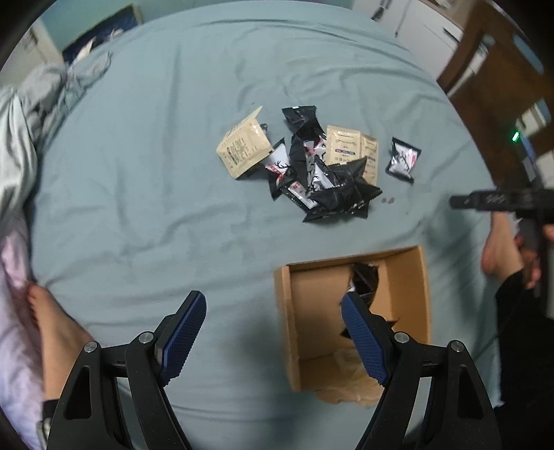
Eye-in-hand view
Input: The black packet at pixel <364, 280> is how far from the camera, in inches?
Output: 10
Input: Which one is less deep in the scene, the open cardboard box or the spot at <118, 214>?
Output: open cardboard box
